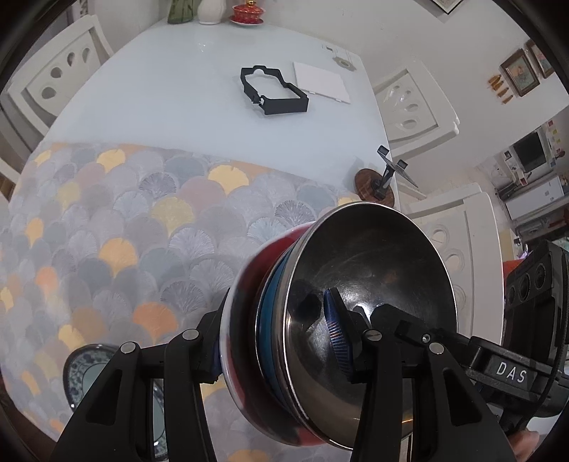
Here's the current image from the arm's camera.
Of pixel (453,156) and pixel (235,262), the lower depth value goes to pixel (235,262).
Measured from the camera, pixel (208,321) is 8.4 centimeters away.
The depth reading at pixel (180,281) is 23.2 centimeters.
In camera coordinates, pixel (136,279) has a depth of 21.5 centimeters.
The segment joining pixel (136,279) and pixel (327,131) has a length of 40.4 centimeters.
